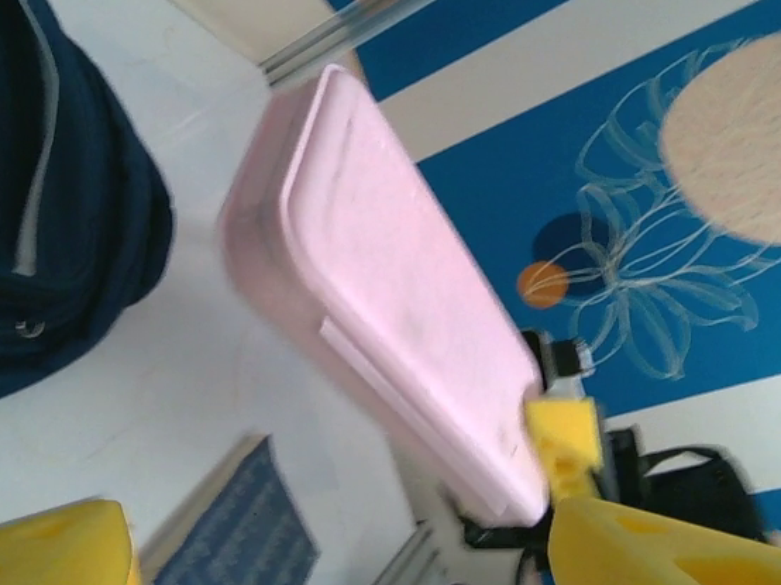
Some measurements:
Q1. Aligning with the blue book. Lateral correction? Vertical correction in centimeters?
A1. left by 7.9 cm, down by 26.6 cm

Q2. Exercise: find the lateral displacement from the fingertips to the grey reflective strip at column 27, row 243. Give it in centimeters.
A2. left by 14.0 cm

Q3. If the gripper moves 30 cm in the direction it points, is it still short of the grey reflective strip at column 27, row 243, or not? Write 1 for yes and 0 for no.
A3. 0

